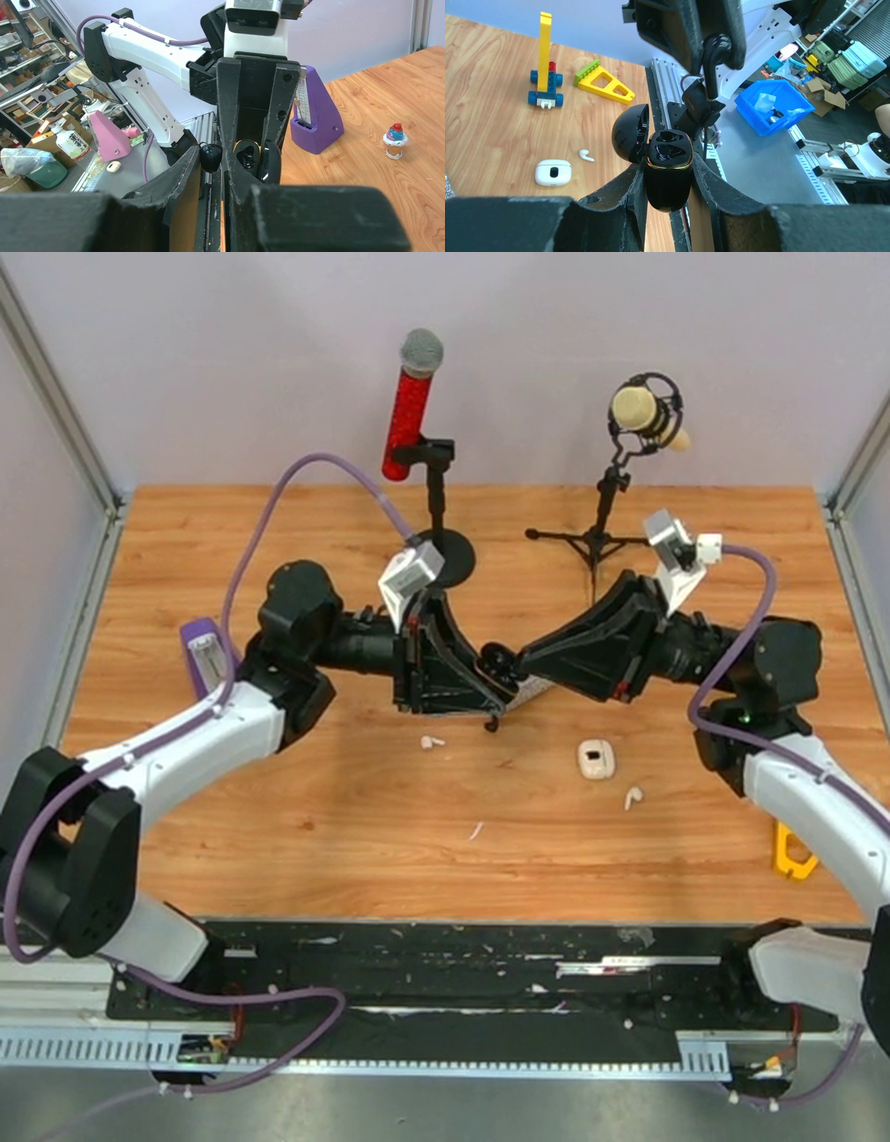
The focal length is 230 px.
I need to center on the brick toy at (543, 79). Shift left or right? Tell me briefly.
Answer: Left, I think.
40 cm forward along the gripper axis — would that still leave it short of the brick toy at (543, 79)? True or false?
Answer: False.
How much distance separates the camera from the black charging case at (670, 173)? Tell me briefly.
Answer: Roughly 10.1 cm.
